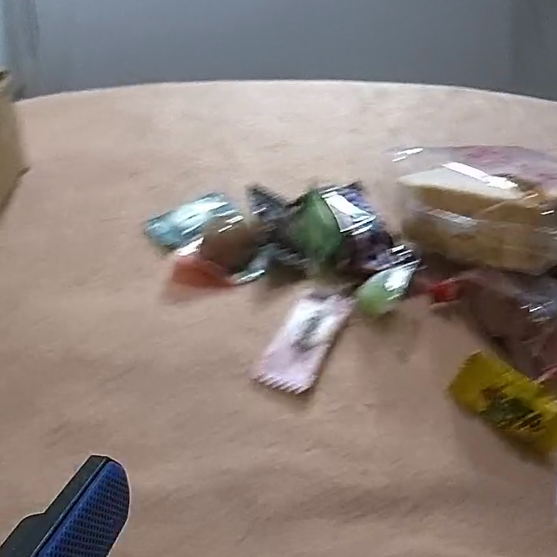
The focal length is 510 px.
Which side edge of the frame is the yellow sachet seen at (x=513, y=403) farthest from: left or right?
left

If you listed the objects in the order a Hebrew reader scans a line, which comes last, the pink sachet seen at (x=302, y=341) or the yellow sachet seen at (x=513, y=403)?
the pink sachet

